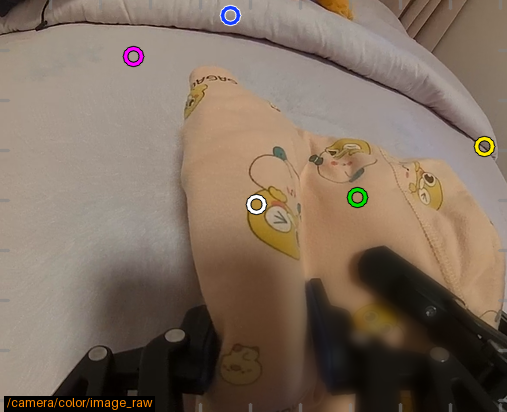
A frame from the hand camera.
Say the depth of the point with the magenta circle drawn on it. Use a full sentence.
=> Seen from the camera, the point with the magenta circle drawn on it lies at a depth of 22 centimeters.
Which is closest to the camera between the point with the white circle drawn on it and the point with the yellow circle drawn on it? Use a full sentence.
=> Looking at the point with the white circle drawn on it and the point with the yellow circle drawn on it, what sits nearer the lens is the point with the white circle drawn on it.
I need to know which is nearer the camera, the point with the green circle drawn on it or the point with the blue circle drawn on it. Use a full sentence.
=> Between the point with the blue circle drawn on it and the point with the green circle drawn on it, the nearer to the camera turns out to be the point with the green circle drawn on it.
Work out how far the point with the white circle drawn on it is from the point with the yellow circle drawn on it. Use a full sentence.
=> Going straight from the point with the white circle drawn on it to the point with the yellow circle drawn on it covers 71 centimeters.
